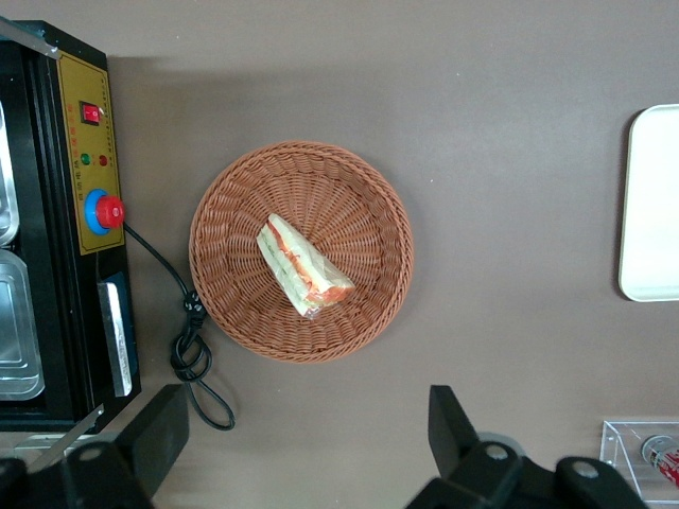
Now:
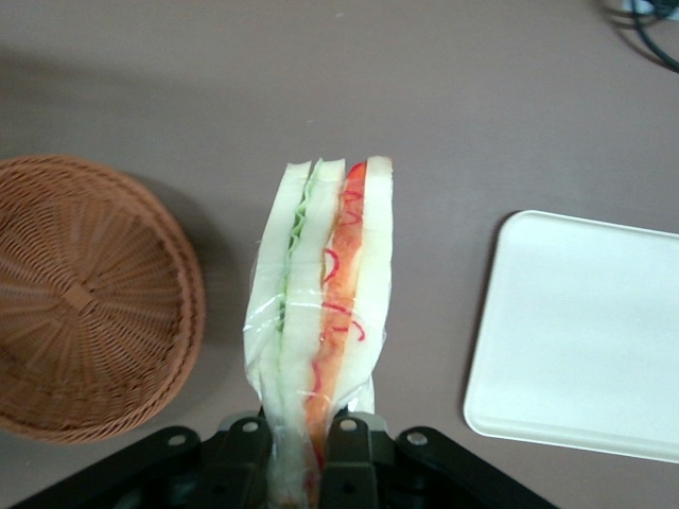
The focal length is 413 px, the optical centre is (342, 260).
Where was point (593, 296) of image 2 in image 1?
out of view
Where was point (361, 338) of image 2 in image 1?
out of view
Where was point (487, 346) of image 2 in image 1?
[632, 228]
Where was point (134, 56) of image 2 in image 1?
[310, 54]
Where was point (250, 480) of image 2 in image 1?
on the gripper
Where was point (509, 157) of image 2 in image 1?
[629, 65]
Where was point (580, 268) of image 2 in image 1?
out of view
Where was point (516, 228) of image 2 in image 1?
[643, 124]
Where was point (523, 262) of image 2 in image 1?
[653, 151]
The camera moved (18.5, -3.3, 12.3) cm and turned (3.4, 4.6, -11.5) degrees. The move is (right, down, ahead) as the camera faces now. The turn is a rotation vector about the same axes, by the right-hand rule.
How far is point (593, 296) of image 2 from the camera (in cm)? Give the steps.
Match in image 1: out of view, so can't triangulate
Depth by eye ≈ 46.8 cm
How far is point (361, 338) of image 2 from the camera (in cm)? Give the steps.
Match in image 1: out of view, so can't triangulate
Depth by eye ≈ 13.3 cm
